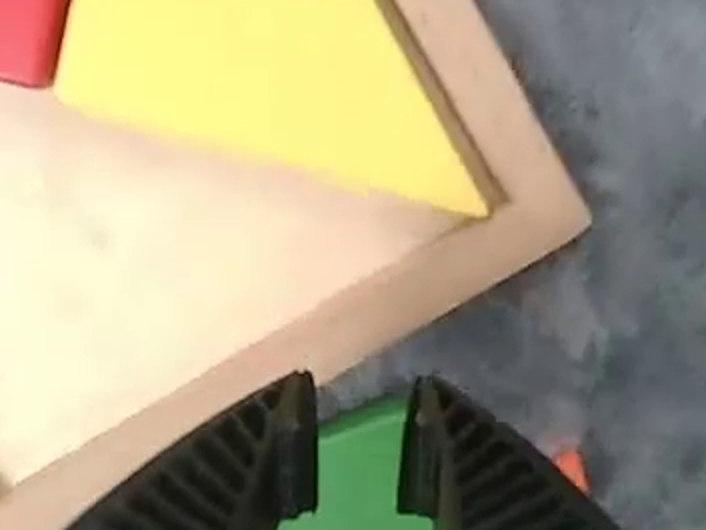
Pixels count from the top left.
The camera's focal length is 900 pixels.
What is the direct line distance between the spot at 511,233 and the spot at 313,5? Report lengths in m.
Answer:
~0.046 meters.
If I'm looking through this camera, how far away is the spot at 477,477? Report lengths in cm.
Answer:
~10.6 centimeters.
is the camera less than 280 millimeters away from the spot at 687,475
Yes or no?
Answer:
Yes.
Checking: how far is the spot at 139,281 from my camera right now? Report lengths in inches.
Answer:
~5.9 inches.
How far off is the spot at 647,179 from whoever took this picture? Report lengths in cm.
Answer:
~14.8 centimeters.
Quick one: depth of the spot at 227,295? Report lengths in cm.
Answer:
~15.1 centimeters.
